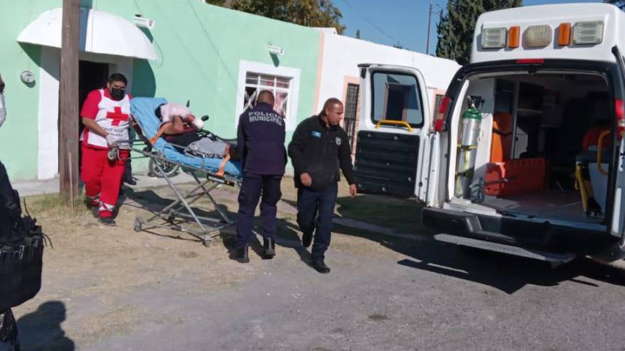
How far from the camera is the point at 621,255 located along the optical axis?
5.45 meters

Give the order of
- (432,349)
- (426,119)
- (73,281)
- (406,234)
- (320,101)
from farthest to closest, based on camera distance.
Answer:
(320,101), (406,234), (426,119), (73,281), (432,349)

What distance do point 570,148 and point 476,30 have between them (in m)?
3.89

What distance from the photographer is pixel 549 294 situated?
6.12 m

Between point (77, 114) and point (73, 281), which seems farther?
point (77, 114)

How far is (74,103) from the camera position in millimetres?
8099

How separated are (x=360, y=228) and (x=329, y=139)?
271 centimetres

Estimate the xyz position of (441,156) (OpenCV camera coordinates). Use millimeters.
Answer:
(1329, -200, 6632)

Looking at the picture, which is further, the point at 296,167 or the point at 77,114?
the point at 77,114

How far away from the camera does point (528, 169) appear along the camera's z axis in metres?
8.93

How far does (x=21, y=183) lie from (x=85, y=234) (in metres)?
3.12

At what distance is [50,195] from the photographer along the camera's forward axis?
8.42m

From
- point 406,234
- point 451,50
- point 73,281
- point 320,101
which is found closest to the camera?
point 73,281

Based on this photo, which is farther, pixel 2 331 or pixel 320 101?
pixel 320 101

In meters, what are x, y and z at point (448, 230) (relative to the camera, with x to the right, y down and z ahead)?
(1.35, 0.55, 6.38)

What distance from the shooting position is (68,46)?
26.3 ft

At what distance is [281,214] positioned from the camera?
368 inches

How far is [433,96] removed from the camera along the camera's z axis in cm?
1880

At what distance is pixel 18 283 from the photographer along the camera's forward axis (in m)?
2.24

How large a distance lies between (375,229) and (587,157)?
122 inches

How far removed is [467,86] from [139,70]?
631 cm

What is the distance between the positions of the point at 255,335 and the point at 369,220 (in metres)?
4.93

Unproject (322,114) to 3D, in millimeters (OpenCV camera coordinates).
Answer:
(103, -622, 6582)
